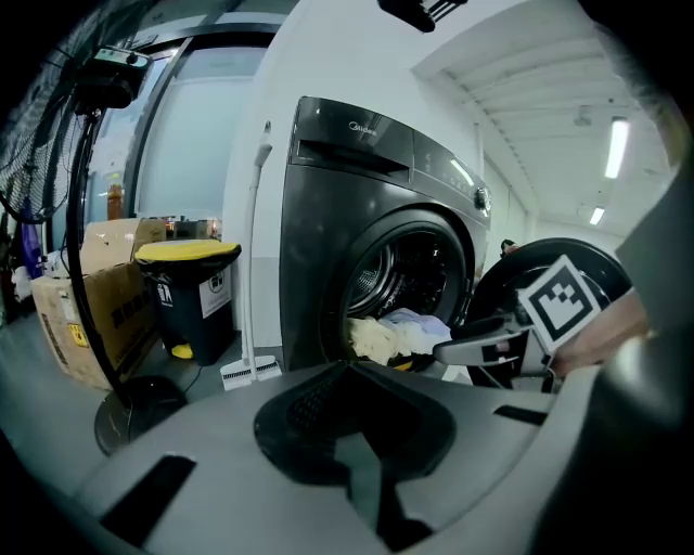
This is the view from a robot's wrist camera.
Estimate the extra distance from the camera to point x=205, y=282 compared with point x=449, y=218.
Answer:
24 centimeters
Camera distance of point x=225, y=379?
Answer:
49 centimeters
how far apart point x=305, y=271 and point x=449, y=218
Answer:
33 centimeters
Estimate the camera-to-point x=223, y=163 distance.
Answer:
88 centimeters
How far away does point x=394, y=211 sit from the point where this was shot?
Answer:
27 centimeters
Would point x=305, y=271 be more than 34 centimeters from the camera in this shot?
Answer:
No
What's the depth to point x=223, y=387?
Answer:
52 centimeters
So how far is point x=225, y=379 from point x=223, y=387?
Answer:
9 centimeters
